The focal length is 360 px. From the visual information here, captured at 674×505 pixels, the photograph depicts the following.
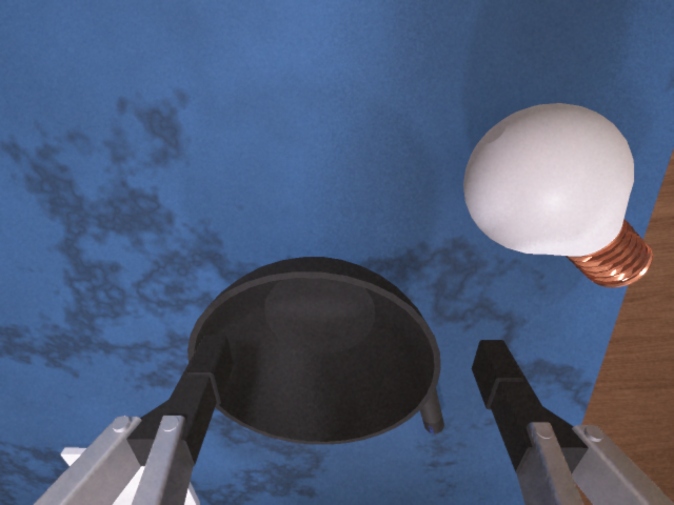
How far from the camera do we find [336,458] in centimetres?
30.1

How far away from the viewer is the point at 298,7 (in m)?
0.137

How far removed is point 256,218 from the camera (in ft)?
0.606

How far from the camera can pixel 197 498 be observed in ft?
1.123

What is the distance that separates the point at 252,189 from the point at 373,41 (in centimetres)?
8.4

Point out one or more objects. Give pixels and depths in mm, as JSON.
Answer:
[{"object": "bulb", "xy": [558, 190], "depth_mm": 116}, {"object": "battery", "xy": [433, 415], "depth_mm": 244}, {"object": "bowl", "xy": [321, 351], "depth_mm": 228}]

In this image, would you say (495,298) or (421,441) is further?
(421,441)

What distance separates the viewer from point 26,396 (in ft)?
0.877

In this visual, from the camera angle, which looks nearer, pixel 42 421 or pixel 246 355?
pixel 246 355

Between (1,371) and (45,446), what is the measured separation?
0.093 metres

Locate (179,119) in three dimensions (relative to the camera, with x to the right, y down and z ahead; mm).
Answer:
(-69, -59, 160)

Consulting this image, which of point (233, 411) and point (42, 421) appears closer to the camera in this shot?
point (233, 411)

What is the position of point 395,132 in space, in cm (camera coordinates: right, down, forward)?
(2.6, -5.3, 16.0)

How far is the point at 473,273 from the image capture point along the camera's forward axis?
199 mm

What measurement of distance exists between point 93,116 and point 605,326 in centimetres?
29.3

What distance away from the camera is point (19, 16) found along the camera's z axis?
0.141m

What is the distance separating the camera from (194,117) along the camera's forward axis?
0.159 metres

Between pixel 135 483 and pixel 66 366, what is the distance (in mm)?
145
